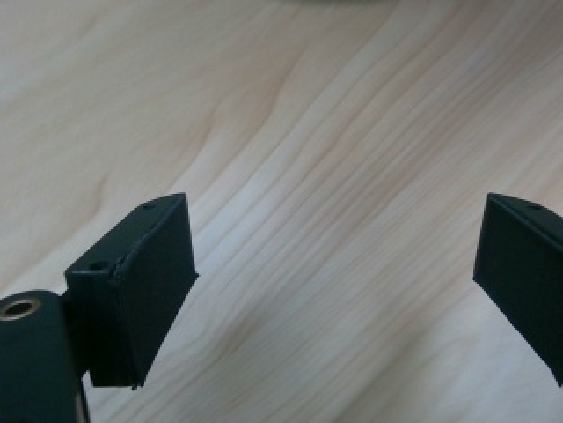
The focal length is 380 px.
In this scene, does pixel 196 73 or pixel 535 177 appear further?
pixel 196 73

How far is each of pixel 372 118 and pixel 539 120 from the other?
80 millimetres

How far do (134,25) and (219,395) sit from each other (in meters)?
0.204

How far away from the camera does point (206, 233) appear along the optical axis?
14.9 centimetres

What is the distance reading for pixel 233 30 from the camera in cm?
21.7

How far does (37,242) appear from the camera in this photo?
0.150 metres

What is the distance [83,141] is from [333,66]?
0.126 m

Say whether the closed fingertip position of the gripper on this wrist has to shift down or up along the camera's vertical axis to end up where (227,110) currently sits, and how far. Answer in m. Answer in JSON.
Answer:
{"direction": "up", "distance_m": 0.055}

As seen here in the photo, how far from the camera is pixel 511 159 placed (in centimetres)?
16.2

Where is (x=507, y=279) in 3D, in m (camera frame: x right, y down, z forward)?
(0.048, 0.015, 0.078)

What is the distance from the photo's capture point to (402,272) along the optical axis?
0.137 meters

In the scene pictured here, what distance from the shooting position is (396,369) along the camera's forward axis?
0.120m

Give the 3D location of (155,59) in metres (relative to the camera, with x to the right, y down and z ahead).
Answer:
(-0.066, -0.080, 0.205)

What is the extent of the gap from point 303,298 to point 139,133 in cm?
10.7

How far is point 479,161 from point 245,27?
146 millimetres

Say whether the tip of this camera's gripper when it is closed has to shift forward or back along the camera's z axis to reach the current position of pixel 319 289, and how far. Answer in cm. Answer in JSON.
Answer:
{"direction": "forward", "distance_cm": 2.2}

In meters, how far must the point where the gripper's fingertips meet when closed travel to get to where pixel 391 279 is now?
0.037

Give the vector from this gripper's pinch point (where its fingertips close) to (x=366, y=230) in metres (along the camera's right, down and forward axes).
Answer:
(0.017, 0.000, 0.034)

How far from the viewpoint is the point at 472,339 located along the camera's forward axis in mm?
123

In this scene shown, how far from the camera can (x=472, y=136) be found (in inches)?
6.66

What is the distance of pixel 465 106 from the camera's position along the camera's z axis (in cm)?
17.9

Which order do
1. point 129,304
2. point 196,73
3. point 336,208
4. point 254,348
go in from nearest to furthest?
point 129,304 < point 254,348 < point 336,208 < point 196,73

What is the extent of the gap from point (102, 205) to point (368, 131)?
0.118 metres

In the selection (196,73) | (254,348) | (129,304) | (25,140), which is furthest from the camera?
(196,73)

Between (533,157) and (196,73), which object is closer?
(533,157)

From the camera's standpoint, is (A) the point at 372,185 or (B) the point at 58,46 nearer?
(A) the point at 372,185

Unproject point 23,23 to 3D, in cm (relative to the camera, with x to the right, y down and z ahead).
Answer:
(-14.7, -10.7, 22.6)
